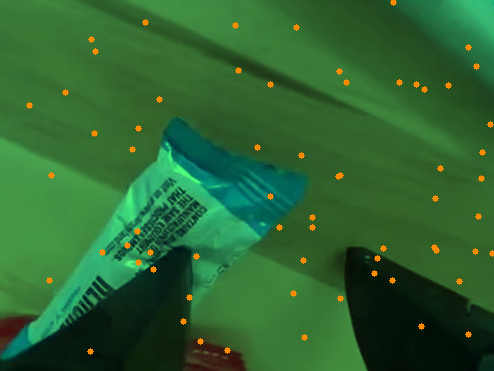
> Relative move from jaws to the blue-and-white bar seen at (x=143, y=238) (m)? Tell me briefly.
Move the gripper 0.031 metres to the left, 0.010 metres up and 0.005 metres back.
